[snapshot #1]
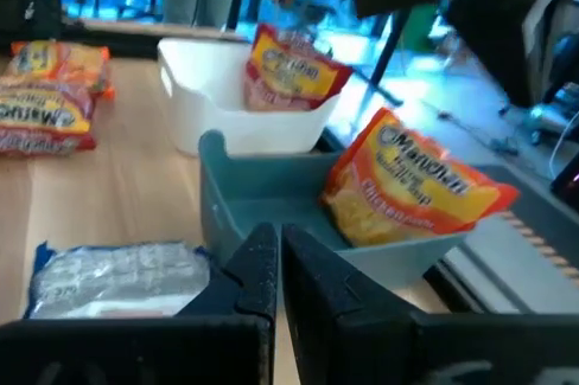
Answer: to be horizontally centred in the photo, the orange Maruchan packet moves left.
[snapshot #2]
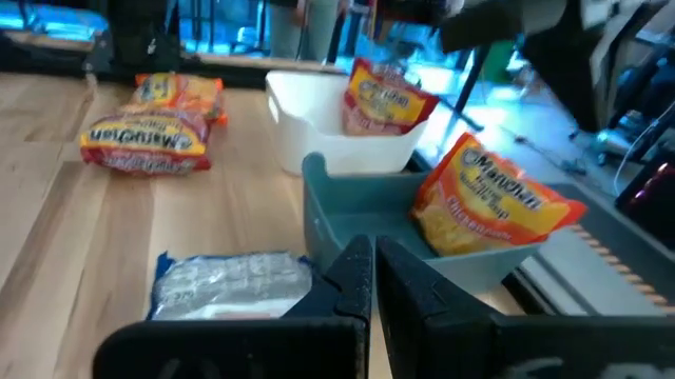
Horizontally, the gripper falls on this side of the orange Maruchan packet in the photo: left
